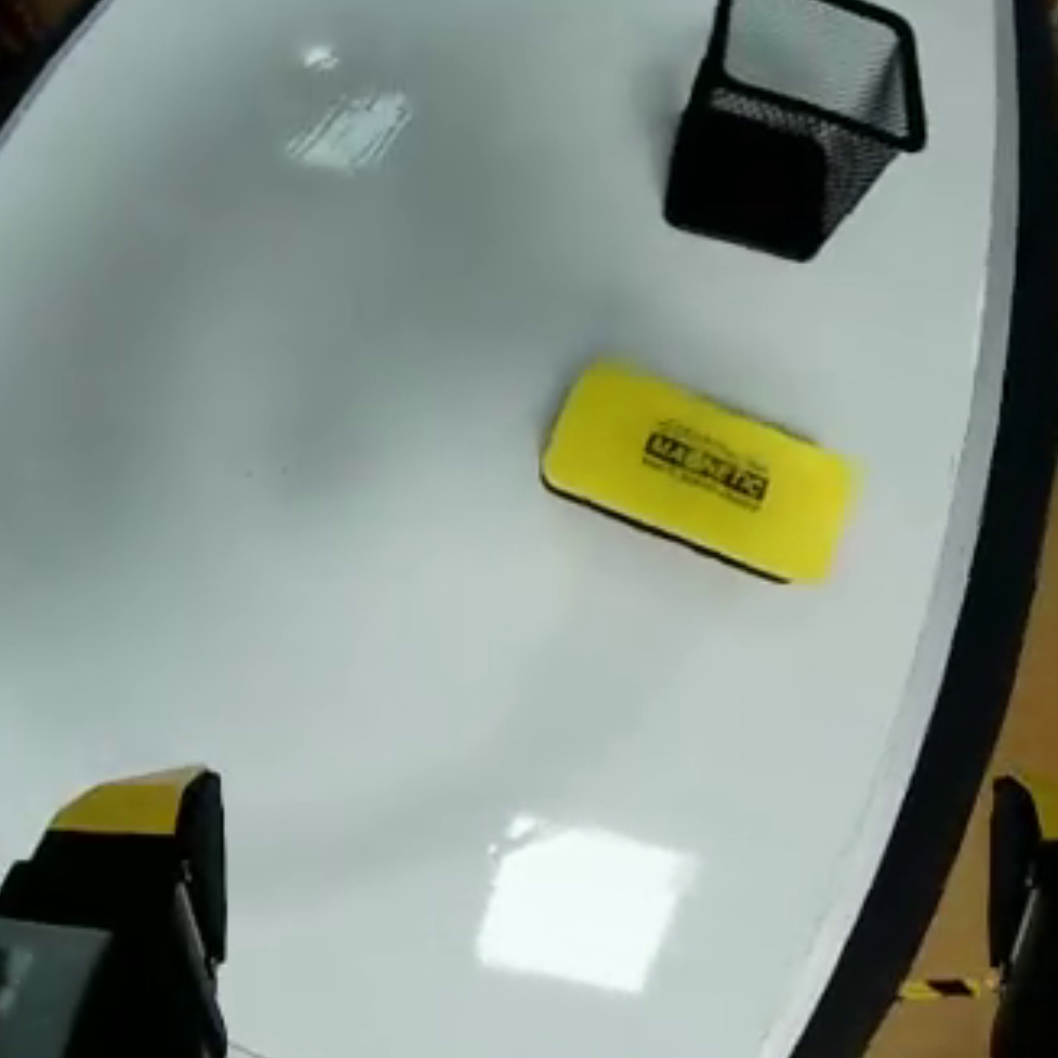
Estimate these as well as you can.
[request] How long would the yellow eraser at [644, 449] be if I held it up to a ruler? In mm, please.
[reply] Looks like 110 millimetres.
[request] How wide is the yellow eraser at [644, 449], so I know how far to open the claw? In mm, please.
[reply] Maybe 50 millimetres.
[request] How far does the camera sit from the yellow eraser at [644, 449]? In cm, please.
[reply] I'd say 24 centimetres.
